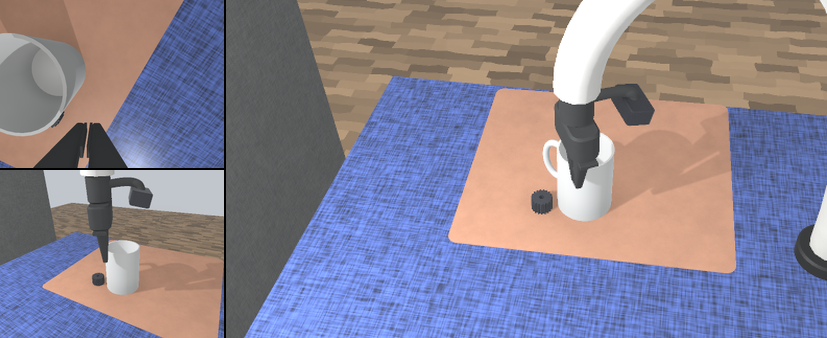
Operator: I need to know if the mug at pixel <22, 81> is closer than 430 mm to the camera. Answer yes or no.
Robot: Yes.
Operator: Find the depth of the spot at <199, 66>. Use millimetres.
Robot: 227 mm.
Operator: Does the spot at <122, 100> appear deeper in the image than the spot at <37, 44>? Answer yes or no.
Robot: Yes.
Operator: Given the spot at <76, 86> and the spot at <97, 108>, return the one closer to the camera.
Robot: The spot at <76, 86>.
